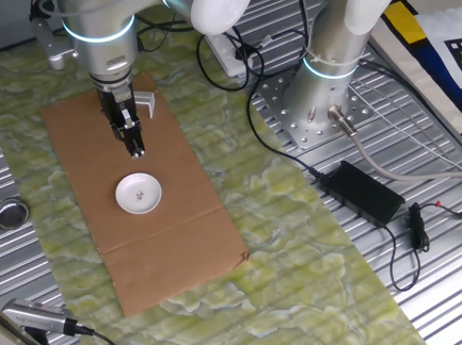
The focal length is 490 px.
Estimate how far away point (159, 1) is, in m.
0.675
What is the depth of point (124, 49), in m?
0.726
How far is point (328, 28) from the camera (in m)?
0.992
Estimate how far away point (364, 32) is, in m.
0.986
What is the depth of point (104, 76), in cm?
75.9
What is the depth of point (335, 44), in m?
1.008
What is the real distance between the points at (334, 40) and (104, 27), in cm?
52.9
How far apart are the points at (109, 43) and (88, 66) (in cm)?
6.6
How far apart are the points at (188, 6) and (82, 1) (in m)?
0.135
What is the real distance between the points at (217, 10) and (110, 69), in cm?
20.3
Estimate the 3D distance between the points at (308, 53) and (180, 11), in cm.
51.5
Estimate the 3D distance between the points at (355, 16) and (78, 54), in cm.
52.3
